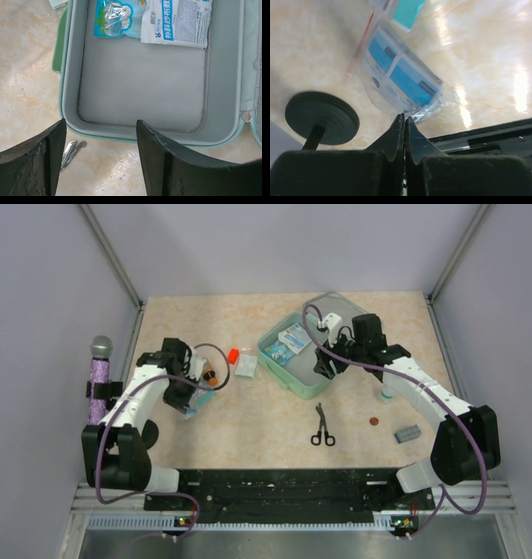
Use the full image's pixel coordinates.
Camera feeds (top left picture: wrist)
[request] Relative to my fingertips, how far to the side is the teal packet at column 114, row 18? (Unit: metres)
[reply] right: 0.02 metres
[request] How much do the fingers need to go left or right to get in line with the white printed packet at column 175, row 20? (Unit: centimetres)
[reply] right: 11 centimetres
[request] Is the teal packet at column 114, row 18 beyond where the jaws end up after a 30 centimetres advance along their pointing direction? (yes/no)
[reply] no
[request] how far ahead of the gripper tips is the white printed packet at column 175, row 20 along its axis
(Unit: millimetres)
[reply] 185 millimetres
